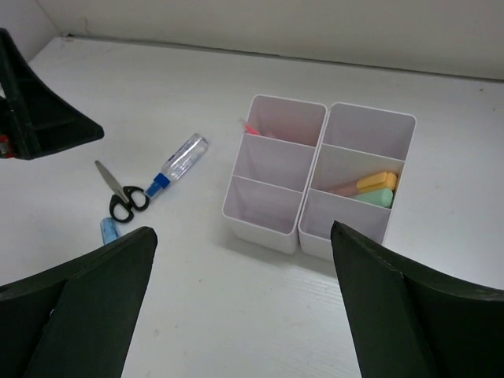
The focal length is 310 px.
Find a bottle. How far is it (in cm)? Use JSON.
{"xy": [194, 147], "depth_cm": 51.4}
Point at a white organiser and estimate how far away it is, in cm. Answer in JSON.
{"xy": [313, 155], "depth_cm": 35.8}
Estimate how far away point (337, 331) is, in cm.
36.2
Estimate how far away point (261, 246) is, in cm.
43.1
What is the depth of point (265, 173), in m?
0.45
